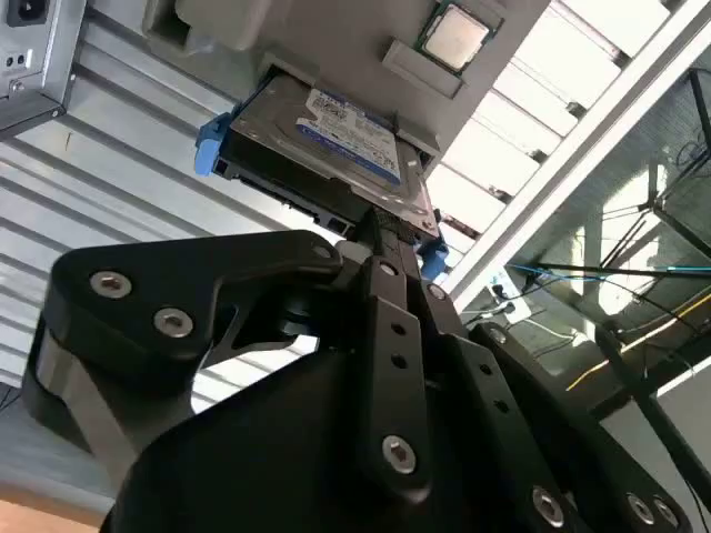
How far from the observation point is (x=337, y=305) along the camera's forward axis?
0.361ft

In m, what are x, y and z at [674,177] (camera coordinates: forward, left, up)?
(1.195, -0.882, 0.240)

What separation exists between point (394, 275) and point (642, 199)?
1388 mm

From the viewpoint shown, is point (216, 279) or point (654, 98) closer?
point (216, 279)

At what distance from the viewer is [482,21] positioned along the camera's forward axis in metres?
0.272

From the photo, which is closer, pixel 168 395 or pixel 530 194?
pixel 168 395

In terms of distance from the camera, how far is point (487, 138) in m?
0.330

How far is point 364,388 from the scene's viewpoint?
0.074 m

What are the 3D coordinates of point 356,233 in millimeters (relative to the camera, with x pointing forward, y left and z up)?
(185, -1, 13)

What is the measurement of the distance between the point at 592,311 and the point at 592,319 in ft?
0.109

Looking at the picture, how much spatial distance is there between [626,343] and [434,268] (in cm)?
138.2

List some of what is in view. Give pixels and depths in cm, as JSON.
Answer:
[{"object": "processor chip", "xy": [454, 39], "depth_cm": 27.8}]

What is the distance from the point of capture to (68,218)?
37.6 cm

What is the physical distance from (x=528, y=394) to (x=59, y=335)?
0.096 meters

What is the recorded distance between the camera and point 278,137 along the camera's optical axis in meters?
0.190

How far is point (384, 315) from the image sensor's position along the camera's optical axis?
0.095 meters

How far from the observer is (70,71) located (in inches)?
12.06

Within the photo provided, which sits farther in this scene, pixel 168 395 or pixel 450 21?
pixel 450 21
